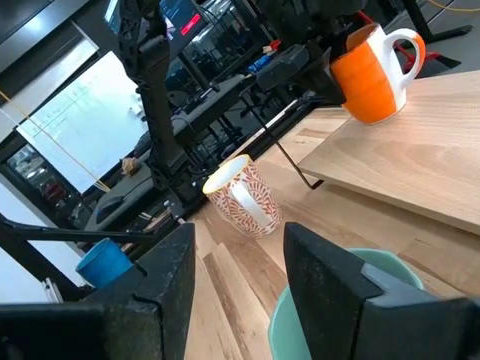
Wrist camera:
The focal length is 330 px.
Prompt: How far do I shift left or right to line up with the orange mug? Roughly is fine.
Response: 7 inches to the right.

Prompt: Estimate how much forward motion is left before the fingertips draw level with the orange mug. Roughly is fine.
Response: 12 inches.

